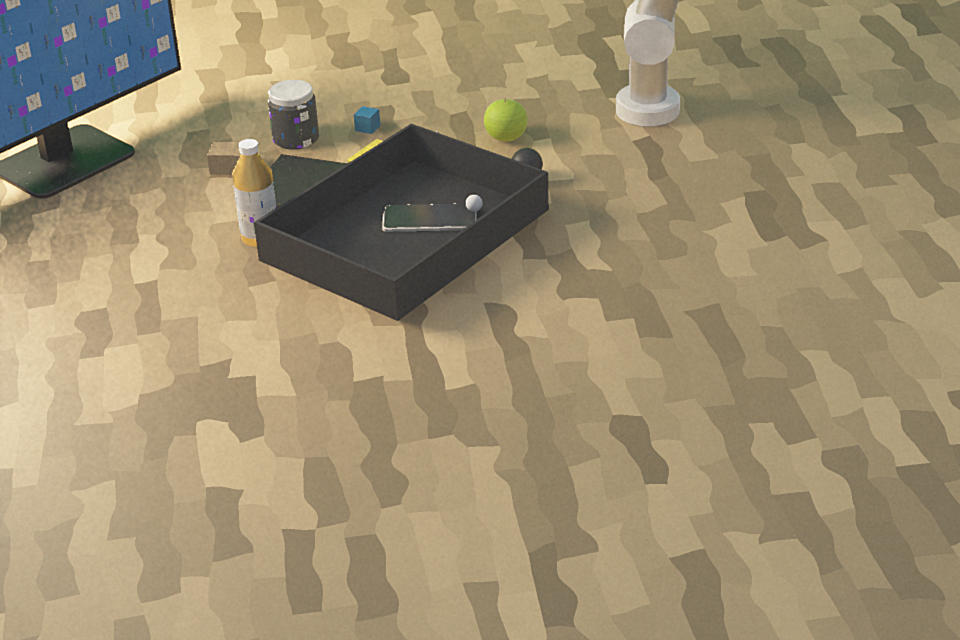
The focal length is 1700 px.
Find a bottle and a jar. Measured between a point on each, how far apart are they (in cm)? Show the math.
Bottle: at (252, 189), depth ≈ 277.2 cm
Jar: at (293, 114), depth ≈ 305.1 cm
Difference across the image ≈ 16.0 cm
Depth difference = 305.1 − 277.2 = 27.9 cm
Total distance = √(difference across the image² + depth difference²) = √(16.0² + 27.9²) = 32.2 cm
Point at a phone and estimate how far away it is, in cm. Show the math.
Position in the image: (427, 217)
Edges: (383, 218), (476, 216)
Span in pixels = √((476 − 383)² + (218 − 216)²) = 93 px
True span ≈ 15.7 cm
Depth = focal length × true span ÷ span in pixels = 1700 × 15.7 ÷ 93 = 287.0 cm
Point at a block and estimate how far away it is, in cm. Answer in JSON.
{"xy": [367, 120], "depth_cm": 312.1}
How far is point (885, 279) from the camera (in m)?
2.688
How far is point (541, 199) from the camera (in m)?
2.866
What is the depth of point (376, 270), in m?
2.758
